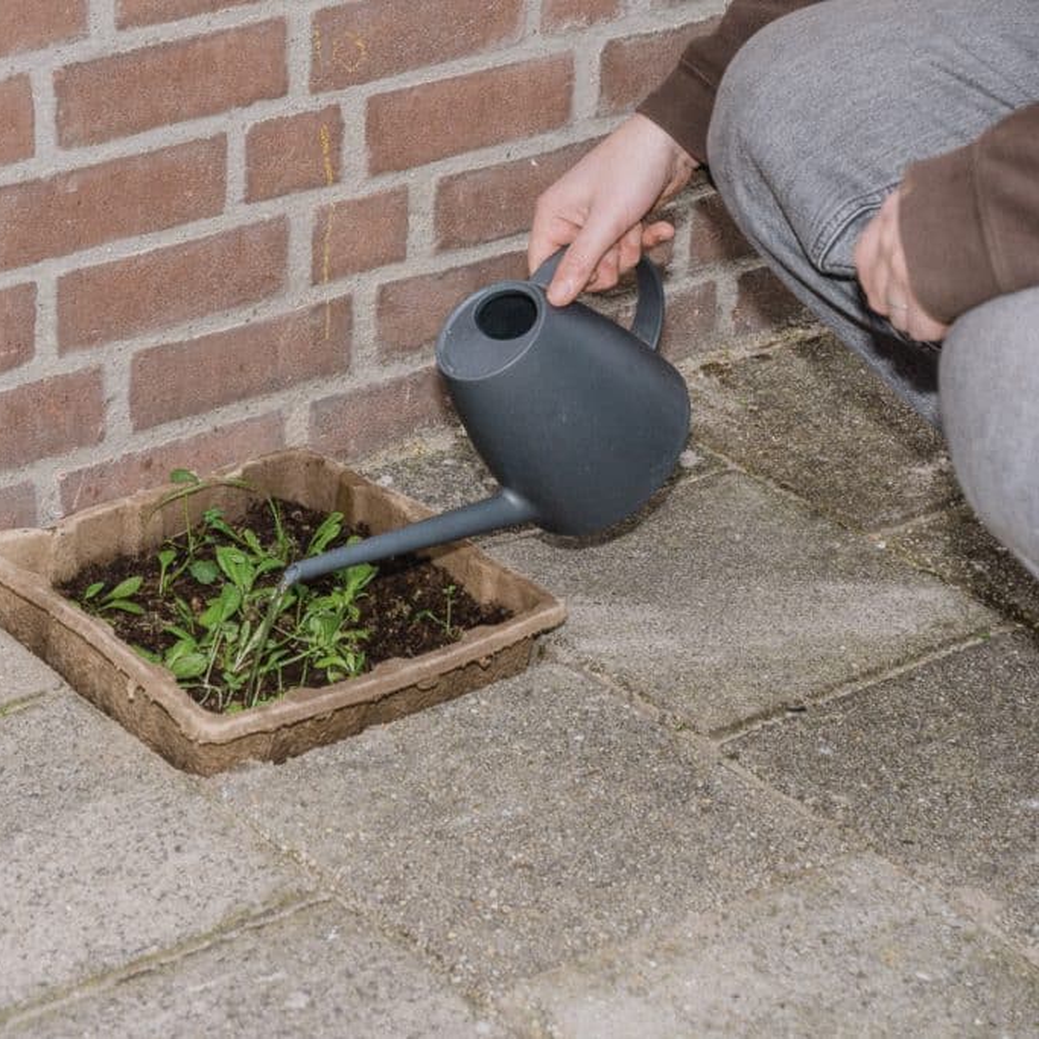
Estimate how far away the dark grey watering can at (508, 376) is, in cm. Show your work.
Opposite edges: (284, 584), (657, 268)
Real size ≈ 35.0 cm
Size in pixels = √((657 - 284)² + (584 - 268)²) = 489 px
Focal length ≈ 4110 px
Distance = focal length · real size / size in pixels = 4110 · 35.0 / 489 = 294.2 cm
